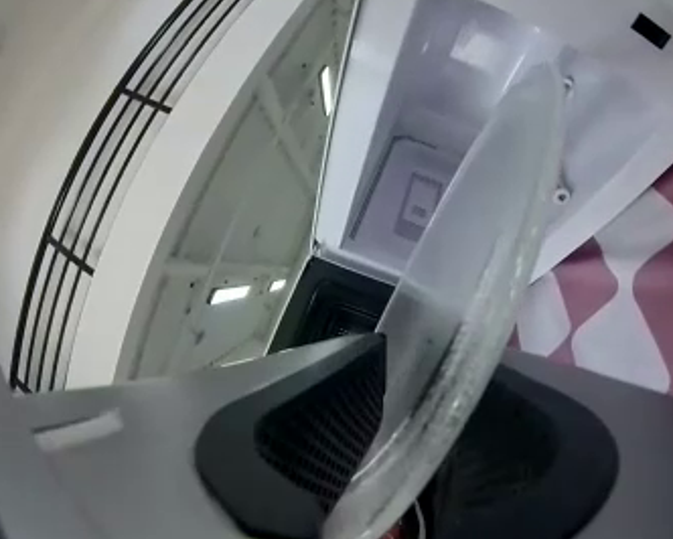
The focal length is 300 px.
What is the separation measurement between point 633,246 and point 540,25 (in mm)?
182

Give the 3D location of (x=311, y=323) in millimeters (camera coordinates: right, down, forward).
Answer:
(-27, 56, 334)

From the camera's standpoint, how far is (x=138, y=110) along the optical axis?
193.8cm

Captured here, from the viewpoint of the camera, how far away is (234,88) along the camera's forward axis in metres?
1.98

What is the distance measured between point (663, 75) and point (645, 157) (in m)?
0.06

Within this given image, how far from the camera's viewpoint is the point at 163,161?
1973mm

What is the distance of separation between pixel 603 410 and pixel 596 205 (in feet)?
0.67

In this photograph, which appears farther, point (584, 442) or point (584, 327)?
point (584, 327)

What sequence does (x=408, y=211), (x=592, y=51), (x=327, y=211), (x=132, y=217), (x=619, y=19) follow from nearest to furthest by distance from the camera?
(x=619, y=19), (x=592, y=51), (x=327, y=211), (x=408, y=211), (x=132, y=217)

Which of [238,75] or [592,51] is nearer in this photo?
[592,51]

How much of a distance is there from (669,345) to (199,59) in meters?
2.78

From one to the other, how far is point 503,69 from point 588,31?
0.969 feet

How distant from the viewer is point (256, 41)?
6.430 feet

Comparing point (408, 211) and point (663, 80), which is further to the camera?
point (408, 211)

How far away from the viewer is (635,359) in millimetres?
148

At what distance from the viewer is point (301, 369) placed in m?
0.09

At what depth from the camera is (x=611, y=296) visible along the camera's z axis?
0.18 metres

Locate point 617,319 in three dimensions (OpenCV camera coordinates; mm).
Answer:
(202, 49, 172)

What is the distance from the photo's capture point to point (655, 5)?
0.193ft

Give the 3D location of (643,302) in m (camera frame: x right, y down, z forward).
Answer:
(0.206, 0.037, 0.149)

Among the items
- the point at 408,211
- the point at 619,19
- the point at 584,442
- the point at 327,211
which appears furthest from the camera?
the point at 408,211

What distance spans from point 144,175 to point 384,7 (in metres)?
2.32

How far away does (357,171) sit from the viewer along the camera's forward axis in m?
0.24
